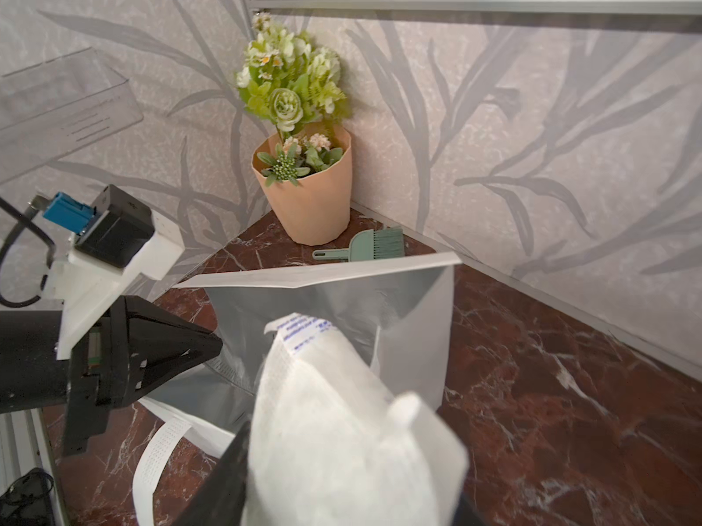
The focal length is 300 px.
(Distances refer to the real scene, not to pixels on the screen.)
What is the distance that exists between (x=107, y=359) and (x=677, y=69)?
53.7 centimetres

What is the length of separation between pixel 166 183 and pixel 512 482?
756 mm

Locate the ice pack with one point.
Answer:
(340, 409)

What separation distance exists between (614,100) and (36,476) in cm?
90.4

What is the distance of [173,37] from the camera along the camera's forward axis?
20.23 inches

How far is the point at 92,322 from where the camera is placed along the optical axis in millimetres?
162

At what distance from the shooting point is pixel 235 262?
0.658 m

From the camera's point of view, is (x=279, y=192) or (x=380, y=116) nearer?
(x=279, y=192)

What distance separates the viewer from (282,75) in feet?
1.588

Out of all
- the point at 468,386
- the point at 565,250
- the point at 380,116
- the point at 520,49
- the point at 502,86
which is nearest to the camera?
the point at 520,49

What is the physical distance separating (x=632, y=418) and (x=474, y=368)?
0.615 feet

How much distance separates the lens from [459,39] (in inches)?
16.29

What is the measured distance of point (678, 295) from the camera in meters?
0.431

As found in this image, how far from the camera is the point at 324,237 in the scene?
642 mm

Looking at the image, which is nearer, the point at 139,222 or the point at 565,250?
the point at 139,222

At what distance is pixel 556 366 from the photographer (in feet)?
1.508

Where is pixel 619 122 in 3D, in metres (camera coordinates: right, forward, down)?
(0.305, 0.366, -0.150)

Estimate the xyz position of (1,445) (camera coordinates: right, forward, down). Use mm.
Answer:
(-590, 450, 288)
